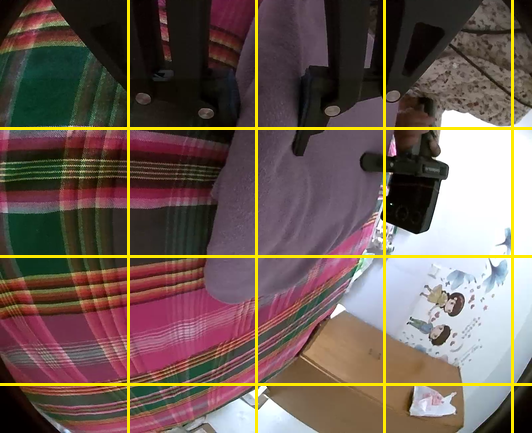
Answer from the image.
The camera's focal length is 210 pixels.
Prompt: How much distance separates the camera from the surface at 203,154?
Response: It's roughly 0.107 metres from the lens.

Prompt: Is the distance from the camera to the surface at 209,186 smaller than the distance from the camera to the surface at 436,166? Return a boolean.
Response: True

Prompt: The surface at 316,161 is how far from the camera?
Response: The depth is 0.128 metres.

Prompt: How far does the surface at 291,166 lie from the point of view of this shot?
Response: Estimated at 0.109 metres.

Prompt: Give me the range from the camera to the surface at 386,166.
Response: About 0.175 metres.

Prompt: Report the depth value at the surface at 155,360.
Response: Roughly 0.125 metres.

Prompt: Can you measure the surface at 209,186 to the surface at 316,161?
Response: Roughly 0.069 metres in a straight line.

